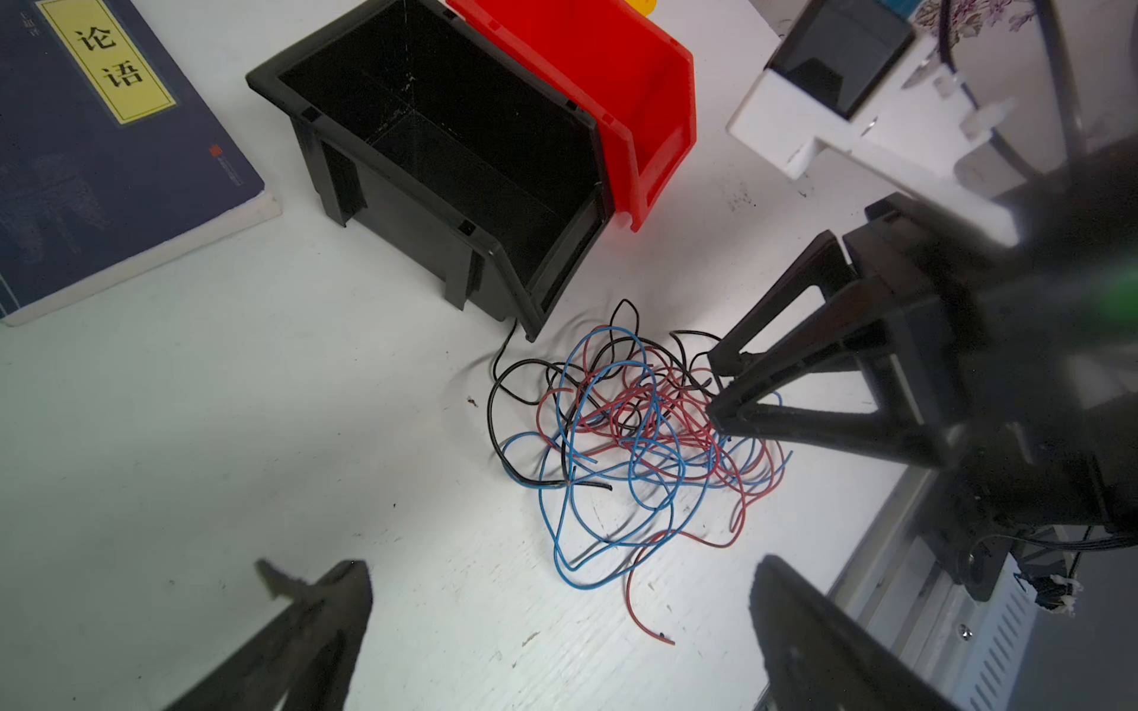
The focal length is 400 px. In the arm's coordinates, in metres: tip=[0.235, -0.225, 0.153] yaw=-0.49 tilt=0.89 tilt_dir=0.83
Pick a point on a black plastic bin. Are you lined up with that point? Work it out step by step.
Black plastic bin: at (448, 151)
Spot straight below the gripper: (485, 546)
Error right in the picture ≈ -0.046 m
Error up in the picture ≈ 0.251 m
Picture right, in the arm's axes = (cos(yaw), sin(yaw)) = (cos(-0.49), sin(-0.49)) = (0.882, -0.471)
Picture up, in the arm's axes = (-sin(yaw), cos(yaw)) = (0.471, 0.882)
Move = error right × picture right + error up × picture up = -0.046 × (0.882, -0.471) + 0.251 × (0.471, 0.882) = (0.078, 0.243) m
Goal = tip + move = (0.235, -0.225) + (0.078, 0.243) = (0.313, 0.018) m
Length of the move = √(0.078² + 0.243²) = 0.255 m
Lined up (within 0.02 m)? 0.255 ≥ 0.02, so no
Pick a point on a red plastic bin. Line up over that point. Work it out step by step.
Red plastic bin: at (590, 45)
Spot straight below the gripper: (485, 546)
Error right in the picture ≈ 0.054 m
Error up in the picture ≈ 0.349 m
Picture right, in the arm's axes = (cos(yaw), sin(yaw)) = (cos(-0.49), sin(-0.49)) = (0.882, -0.471)
Picture up, in the arm's axes = (-sin(yaw), cos(yaw)) = (0.471, 0.882)
Move = error right × picture right + error up × picture up = 0.054 × (0.882, -0.471) + 0.349 × (0.471, 0.882) = (0.212, 0.282) m
Goal = tip + move = (0.235, -0.225) + (0.212, 0.282) = (0.447, 0.057) m
Length of the move = √(0.212² + 0.282²) = 0.353 m
Already lined up (within 0.02 m)? 0.353 ≥ 0.02, so no
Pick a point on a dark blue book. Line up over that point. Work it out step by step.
Dark blue book: at (128, 181)
Spot straight below the gripper: (485, 546)
Error right in the picture ≈ -0.208 m
Error up in the picture ≈ 0.173 m
Picture right, in the arm's axes = (cos(yaw), sin(yaw)) = (cos(-0.49), sin(-0.49)) = (0.882, -0.471)
Picture up, in the arm's axes = (-sin(yaw), cos(yaw)) = (0.471, 0.882)
Move = error right × picture right + error up × picture up = -0.208 × (0.882, -0.471) + 0.173 × (0.471, 0.882) = (-0.102, 0.251) m
Goal = tip + move = (0.235, -0.225) + (-0.102, 0.251) = (0.133, 0.026) m
Length of the move = √((-0.102)² + 0.251²) = 0.271 m
Already lined up (within 0.02 m)? 0.271 ≥ 0.02, so no
